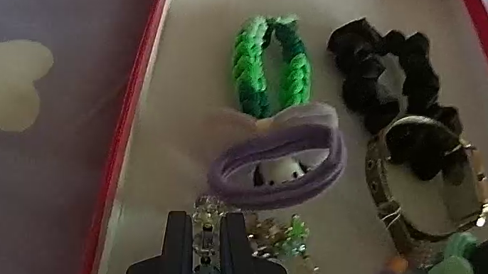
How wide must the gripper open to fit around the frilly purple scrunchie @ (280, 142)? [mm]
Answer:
27mm.
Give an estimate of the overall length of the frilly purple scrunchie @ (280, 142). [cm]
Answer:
4.9cm.
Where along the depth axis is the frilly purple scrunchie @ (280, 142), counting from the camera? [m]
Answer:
0.150m.
